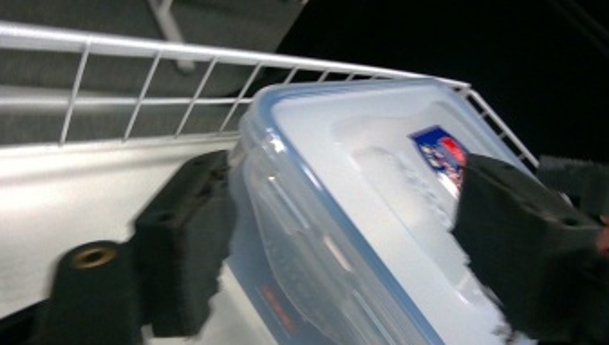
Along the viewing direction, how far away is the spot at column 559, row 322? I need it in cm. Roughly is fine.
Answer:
The depth is 8 centimeters.
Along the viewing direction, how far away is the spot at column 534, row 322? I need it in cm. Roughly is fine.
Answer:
The depth is 8 centimeters.
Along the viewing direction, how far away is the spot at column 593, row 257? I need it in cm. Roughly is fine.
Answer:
The depth is 7 centimeters.
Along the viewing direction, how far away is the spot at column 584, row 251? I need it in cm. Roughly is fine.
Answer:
The depth is 7 centimeters.
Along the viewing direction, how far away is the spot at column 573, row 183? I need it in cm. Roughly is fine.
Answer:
The depth is 27 centimeters.
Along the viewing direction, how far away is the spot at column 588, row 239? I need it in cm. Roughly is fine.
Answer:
The depth is 7 centimeters.
